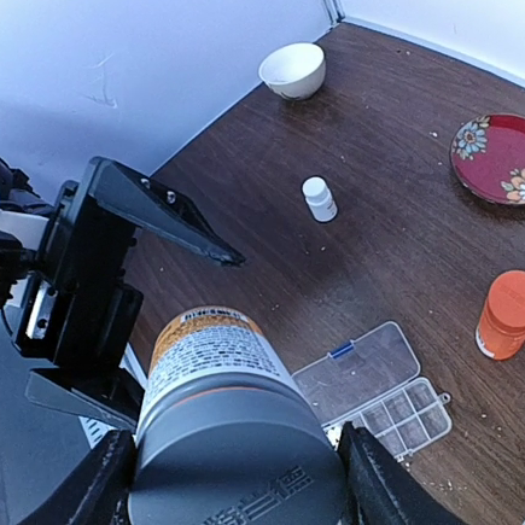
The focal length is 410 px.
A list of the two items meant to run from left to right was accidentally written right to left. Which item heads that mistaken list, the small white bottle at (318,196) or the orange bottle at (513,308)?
the orange bottle
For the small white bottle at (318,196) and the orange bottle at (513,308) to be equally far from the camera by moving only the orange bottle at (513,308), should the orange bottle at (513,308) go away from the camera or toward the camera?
away from the camera
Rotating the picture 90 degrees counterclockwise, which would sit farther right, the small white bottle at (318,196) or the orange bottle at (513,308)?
the orange bottle
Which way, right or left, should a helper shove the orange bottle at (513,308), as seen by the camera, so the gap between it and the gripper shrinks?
left
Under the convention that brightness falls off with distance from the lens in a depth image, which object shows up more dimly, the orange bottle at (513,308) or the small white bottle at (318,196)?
the small white bottle
